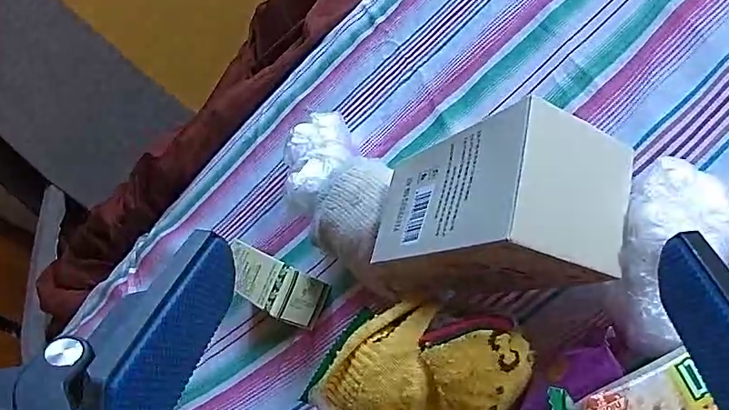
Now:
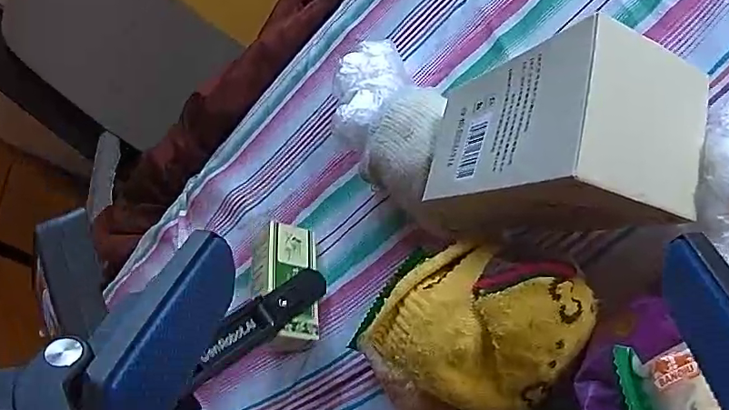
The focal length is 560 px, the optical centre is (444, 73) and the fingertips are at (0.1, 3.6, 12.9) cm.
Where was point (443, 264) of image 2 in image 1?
[391, 320]
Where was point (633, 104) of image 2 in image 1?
[562, 178]
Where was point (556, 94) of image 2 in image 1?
[492, 169]
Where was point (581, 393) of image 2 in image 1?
out of view
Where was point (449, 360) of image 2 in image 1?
[398, 407]
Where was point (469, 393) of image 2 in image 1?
out of view
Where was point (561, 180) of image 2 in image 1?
[497, 243]
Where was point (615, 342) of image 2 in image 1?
[550, 385]
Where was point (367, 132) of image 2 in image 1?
[317, 199]
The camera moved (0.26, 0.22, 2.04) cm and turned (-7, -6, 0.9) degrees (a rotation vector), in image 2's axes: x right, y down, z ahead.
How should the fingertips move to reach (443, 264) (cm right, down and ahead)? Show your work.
In image 1: (391, 320)
Lens distortion: too large to triangulate
Depth by eye ≈ 19.9 cm
Right of the camera ≈ -0.1 cm
Down from the camera ≈ 7.1 cm
From the fingertips = (right, down, depth) - fingertips = (-0.1, 7.1, 19.9) - (0.1, 3.6, 12.9) = (-0.2, 3.5, 7.0) cm
Between the fingers? no
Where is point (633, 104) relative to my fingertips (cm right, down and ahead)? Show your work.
In image 1: (562, 178)
Lens distortion: too large to triangulate
Depth by eye ≈ 15.5 cm
Right of the camera ≈ 5.4 cm
Down from the camera ≈ 0.9 cm
From the fingertips = (right, down, depth) - fingertips = (5.4, 0.9, 15.5) - (0.1, 3.6, 12.9) = (5.3, -2.7, 2.6) cm
Between the fingers? no
